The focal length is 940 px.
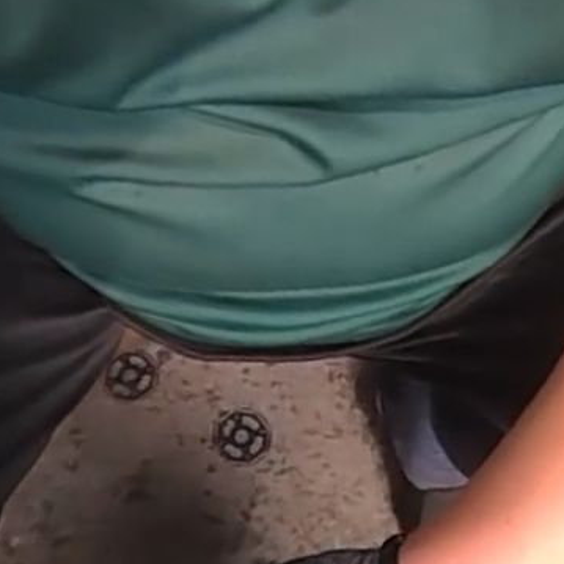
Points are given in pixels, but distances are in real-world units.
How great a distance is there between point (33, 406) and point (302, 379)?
0.406 m

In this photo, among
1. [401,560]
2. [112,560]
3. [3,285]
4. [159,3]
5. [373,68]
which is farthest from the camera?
[112,560]

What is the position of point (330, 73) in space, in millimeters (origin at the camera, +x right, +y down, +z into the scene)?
(17, -73, 326)

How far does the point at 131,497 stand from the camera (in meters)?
0.811

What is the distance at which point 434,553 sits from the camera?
0.361 metres

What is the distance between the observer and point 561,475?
350 mm

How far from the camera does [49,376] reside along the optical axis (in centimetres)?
47.3

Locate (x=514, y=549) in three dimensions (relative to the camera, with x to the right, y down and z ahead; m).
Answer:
(0.087, 0.100, 0.351)

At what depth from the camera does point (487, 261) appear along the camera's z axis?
44.1 centimetres

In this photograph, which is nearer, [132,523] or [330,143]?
[330,143]

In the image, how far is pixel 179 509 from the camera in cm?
82.0

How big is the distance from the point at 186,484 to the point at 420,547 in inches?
19.02

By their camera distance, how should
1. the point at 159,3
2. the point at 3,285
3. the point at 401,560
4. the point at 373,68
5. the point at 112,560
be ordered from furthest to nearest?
the point at 112,560, the point at 3,285, the point at 401,560, the point at 373,68, the point at 159,3

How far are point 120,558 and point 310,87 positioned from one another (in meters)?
0.576

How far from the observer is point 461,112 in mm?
355

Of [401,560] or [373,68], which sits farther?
[401,560]

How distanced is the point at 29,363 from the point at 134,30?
216 mm

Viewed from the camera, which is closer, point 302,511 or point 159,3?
point 159,3

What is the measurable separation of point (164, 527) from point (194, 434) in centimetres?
8.3

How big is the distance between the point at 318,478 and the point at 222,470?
83 mm

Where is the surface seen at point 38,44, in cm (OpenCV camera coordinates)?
(-7.9, -7.7, 30.4)

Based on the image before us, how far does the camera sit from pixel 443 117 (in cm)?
35.3

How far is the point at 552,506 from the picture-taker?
34.9 centimetres
